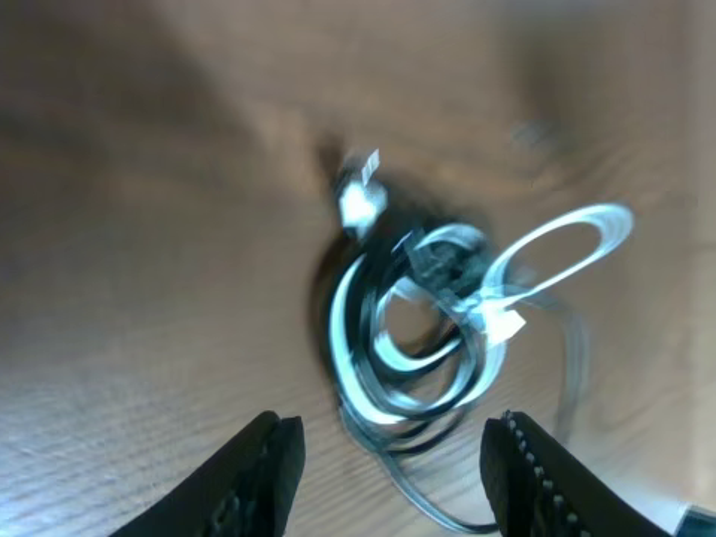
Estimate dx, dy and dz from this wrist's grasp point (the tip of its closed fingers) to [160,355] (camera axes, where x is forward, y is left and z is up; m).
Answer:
(0.062, 0.068, 0.006)

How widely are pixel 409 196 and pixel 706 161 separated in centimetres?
66.5

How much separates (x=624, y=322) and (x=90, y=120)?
487 mm

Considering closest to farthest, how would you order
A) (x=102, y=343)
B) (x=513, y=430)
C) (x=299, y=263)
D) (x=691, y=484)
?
(x=513, y=430) → (x=102, y=343) → (x=299, y=263) → (x=691, y=484)

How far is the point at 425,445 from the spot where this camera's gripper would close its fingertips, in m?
0.168

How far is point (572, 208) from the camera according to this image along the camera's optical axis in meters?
0.374

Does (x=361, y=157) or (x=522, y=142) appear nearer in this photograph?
(x=361, y=157)

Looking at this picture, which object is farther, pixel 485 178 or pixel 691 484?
pixel 691 484

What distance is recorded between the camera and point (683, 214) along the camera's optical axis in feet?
2.110

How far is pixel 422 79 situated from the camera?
0.799 feet

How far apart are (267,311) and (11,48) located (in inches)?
4.15

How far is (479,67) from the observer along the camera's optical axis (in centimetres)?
27.9

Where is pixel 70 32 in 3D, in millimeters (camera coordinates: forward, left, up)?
(138, 79, 65)

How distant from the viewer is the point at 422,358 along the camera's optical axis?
0.243 meters

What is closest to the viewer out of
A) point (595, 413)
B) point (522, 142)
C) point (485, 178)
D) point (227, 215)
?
point (227, 215)

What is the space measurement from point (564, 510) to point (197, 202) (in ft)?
0.462

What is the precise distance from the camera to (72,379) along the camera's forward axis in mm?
140

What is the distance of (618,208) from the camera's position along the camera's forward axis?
45.5cm

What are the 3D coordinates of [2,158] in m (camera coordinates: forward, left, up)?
(0.129, 0.090, 0.028)

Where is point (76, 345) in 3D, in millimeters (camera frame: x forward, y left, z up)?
(141, 78, -21)

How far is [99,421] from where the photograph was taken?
5.70 inches

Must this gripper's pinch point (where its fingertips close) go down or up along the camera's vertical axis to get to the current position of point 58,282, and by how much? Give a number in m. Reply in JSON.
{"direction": "up", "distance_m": 0.030}

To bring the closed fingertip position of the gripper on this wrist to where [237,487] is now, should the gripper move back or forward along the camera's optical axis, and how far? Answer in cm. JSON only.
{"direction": "back", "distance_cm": 2.5}

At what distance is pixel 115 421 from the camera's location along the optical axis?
0.148 meters

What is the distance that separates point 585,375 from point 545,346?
86mm

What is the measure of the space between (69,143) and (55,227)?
0.023 m

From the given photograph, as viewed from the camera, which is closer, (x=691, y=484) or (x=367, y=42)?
(x=367, y=42)
